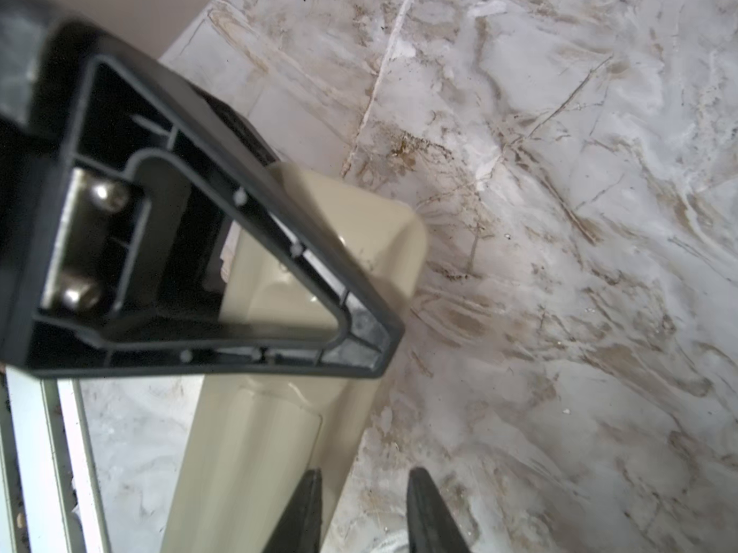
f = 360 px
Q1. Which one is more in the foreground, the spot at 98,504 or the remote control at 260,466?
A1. the remote control at 260,466

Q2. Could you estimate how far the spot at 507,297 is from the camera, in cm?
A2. 23 cm

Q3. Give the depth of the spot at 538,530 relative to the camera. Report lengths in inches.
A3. 8 in

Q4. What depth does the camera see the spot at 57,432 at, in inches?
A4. 8 in

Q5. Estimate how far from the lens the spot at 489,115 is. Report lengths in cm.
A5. 26 cm

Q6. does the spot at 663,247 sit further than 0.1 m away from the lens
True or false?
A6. true

